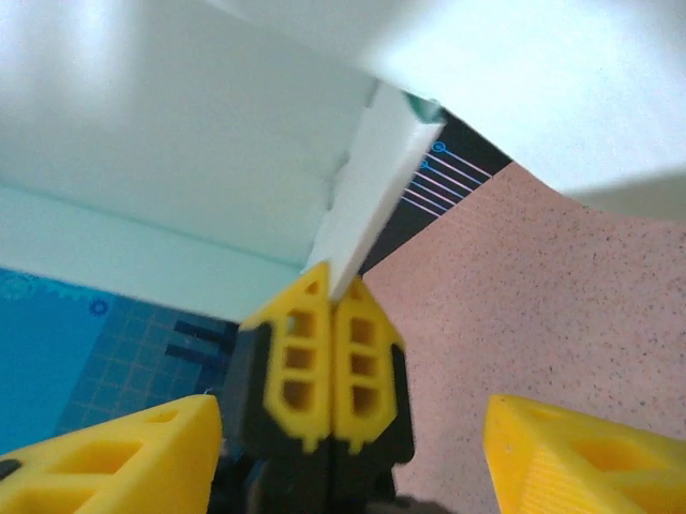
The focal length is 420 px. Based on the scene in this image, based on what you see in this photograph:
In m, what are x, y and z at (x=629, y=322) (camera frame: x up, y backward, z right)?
(-0.046, -0.308, 0.211)

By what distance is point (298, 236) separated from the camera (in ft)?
0.582

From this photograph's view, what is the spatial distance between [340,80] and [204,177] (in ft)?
0.208

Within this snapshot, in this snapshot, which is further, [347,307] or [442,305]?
[442,305]

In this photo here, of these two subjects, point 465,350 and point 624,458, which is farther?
point 465,350

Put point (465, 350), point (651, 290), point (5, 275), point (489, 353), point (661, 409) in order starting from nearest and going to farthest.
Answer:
point (661, 409) < point (651, 290) < point (489, 353) < point (465, 350) < point (5, 275)

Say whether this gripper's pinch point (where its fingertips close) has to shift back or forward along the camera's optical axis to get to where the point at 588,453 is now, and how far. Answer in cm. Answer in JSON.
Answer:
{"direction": "back", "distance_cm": 2.1}

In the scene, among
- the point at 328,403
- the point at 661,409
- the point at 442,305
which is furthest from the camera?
the point at 442,305

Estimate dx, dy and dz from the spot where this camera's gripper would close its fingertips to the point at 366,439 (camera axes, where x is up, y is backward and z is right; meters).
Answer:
(-0.017, -0.029, 0.005)

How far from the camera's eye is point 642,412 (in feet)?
0.912

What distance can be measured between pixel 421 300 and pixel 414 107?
0.505 meters

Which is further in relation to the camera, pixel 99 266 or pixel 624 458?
pixel 99 266

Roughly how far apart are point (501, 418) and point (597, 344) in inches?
11.61

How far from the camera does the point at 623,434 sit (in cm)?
7.1

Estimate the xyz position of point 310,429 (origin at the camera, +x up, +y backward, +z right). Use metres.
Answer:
(-0.047, -0.117, -0.010)

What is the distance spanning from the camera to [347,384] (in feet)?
0.421

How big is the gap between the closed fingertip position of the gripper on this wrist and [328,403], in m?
0.034

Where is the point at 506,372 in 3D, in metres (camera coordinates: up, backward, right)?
(-0.107, -0.402, 0.156)

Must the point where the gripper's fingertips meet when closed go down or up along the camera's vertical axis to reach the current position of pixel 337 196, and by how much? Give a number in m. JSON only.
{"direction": "up", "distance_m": 0.059}

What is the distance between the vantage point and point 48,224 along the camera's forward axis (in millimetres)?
160

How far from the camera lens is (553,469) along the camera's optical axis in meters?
0.064

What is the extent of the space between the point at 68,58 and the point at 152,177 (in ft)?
0.147

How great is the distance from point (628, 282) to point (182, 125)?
0.332 m

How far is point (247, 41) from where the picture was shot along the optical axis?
0.427ft

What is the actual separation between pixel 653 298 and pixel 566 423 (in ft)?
0.945

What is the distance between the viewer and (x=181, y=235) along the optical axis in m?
0.176

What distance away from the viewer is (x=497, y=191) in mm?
521
